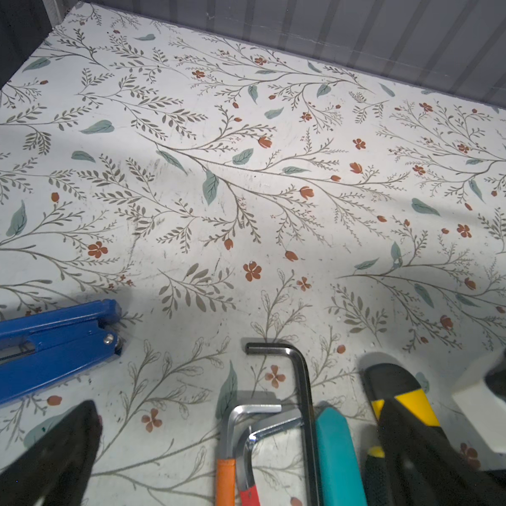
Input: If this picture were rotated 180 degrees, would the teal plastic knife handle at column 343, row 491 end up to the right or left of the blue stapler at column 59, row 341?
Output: left
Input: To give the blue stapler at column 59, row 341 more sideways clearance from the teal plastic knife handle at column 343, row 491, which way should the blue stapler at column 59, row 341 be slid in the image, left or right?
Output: left
